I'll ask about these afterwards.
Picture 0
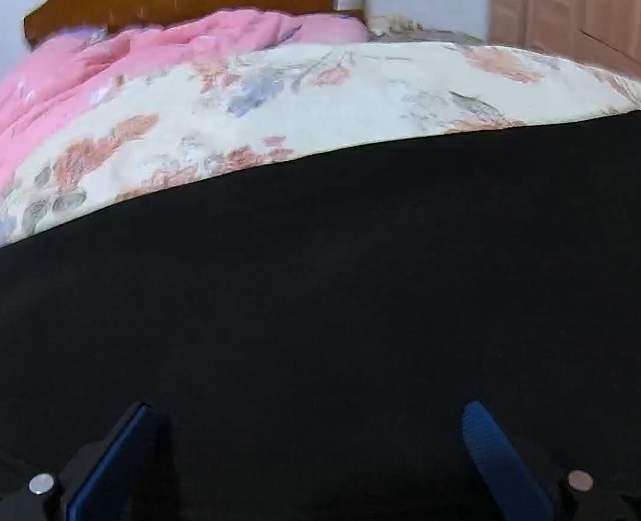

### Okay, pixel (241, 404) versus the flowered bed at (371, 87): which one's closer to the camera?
pixel (241, 404)

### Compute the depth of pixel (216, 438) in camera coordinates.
around 100 millimetres

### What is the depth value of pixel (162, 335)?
around 124 millimetres

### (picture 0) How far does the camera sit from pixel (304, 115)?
around 281 millimetres

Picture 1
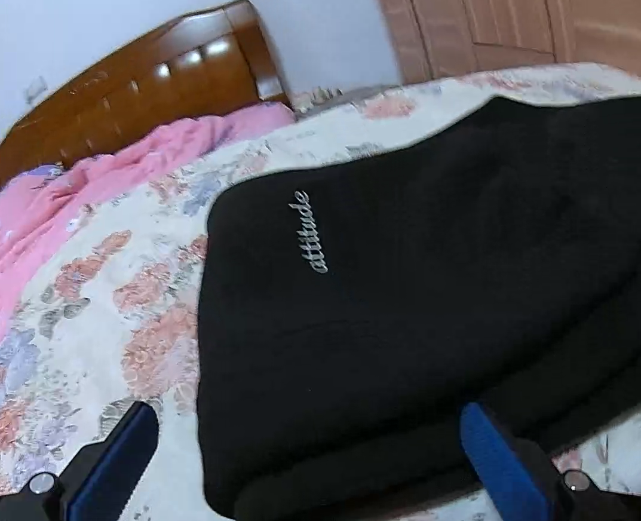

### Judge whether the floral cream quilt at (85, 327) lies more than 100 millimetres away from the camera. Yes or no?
yes

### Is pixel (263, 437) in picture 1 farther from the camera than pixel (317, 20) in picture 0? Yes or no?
no

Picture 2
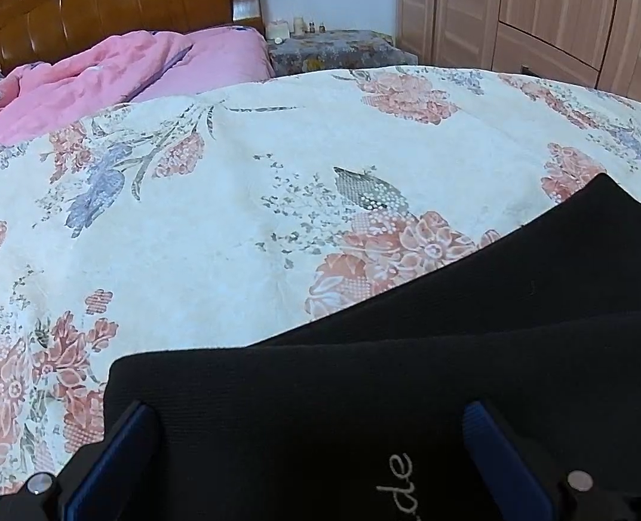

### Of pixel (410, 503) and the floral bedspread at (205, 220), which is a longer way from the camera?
the floral bedspread at (205, 220)

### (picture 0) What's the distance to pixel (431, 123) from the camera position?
around 251 millimetres

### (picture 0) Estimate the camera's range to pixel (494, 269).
around 130 millimetres

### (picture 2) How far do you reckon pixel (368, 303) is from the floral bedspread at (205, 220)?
around 120 millimetres

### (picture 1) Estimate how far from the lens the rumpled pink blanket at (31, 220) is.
around 960 millimetres

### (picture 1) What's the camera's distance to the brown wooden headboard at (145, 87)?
around 1507 millimetres

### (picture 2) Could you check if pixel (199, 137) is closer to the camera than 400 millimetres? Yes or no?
yes

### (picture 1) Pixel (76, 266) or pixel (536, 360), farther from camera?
pixel (76, 266)

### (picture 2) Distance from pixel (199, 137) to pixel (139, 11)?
around 1375 millimetres

